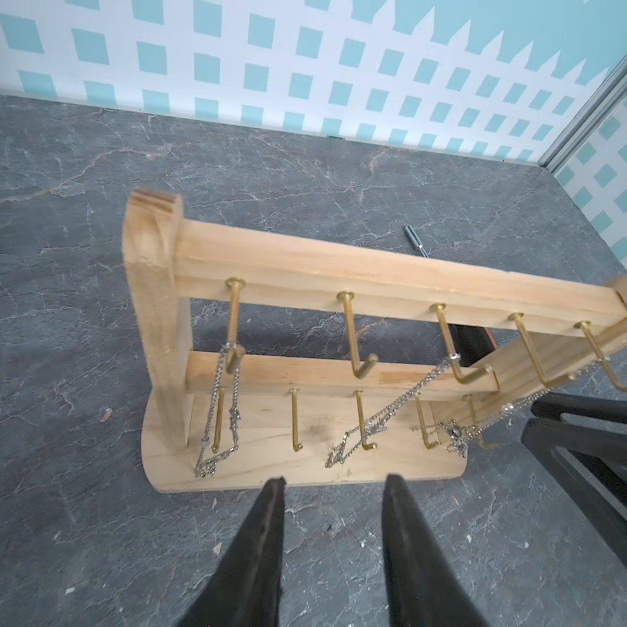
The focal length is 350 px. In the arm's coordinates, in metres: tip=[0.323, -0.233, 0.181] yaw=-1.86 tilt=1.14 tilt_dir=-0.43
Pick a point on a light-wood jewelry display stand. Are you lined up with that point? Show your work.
Light-wood jewelry display stand: pixel (182, 255)
Spot straight below the gripper: (255, 552)
Error right in the picture: about -0.053 m
Error up in the picture: about 0.060 m
Picture right, in the arm's axes = (cos(yaw), sin(yaw)) = (cos(-1.86), sin(-1.86)) = (-0.285, -0.958)
Picture up, in the arm's axes = (-sin(yaw), cos(yaw)) = (0.958, -0.285)
Move = error right * picture right + error up * picture up = -0.053 * (-0.285, -0.958) + 0.060 * (0.958, -0.285) = (0.073, 0.034) m
New position = tip + move = (0.323, -0.233) + (0.073, 0.034) = (0.396, -0.199) m
Distance to move = sqrt(0.073^2 + 0.034^2) = 0.081 m
Lined up (within 0.02 m)? 0.081 >= 0.02, so no
